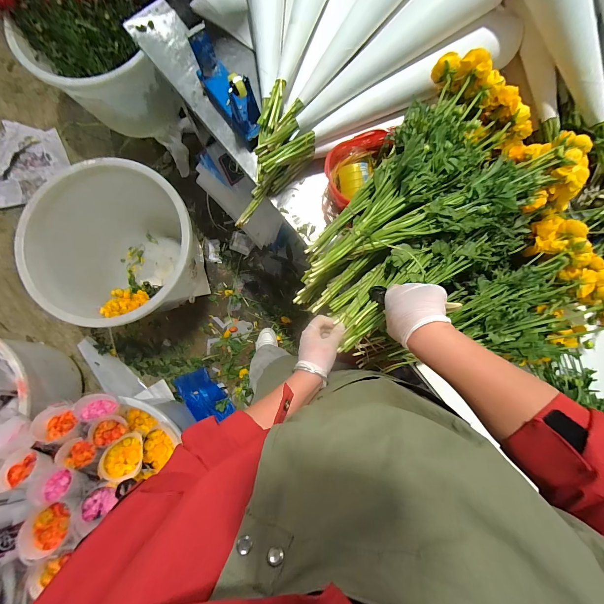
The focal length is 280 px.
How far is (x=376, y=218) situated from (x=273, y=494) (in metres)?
0.433

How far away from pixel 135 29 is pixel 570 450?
1096 millimetres

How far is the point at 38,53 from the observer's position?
1140 millimetres

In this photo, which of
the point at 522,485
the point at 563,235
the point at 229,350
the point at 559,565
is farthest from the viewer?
the point at 229,350

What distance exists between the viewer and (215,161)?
3.570ft

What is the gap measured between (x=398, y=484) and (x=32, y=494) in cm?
107.2

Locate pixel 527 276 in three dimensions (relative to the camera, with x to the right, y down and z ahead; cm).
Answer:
(39.1, -4.4, 48.8)

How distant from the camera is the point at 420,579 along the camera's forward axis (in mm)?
138

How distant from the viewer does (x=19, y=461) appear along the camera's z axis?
821 mm

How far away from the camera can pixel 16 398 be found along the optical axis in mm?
984

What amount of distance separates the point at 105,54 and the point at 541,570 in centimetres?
181.5

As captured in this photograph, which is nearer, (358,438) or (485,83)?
(358,438)

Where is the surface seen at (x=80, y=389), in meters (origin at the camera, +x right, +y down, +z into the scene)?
(-1.001, 0.398, 1.274)

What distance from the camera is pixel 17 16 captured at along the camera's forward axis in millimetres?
1062

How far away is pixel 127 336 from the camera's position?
53.87 inches

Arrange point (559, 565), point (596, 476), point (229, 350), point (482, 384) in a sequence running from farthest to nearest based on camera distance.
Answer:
point (229, 350) → point (482, 384) → point (596, 476) → point (559, 565)

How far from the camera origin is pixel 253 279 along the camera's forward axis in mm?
1386

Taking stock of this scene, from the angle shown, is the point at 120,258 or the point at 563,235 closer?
the point at 563,235

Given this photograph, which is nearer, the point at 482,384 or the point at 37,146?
the point at 482,384

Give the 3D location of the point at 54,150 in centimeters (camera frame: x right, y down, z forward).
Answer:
(-131.7, -80.6, 149.9)

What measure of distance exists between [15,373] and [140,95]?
1224 mm

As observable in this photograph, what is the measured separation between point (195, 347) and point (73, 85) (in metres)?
1.180

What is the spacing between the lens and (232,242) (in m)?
1.410
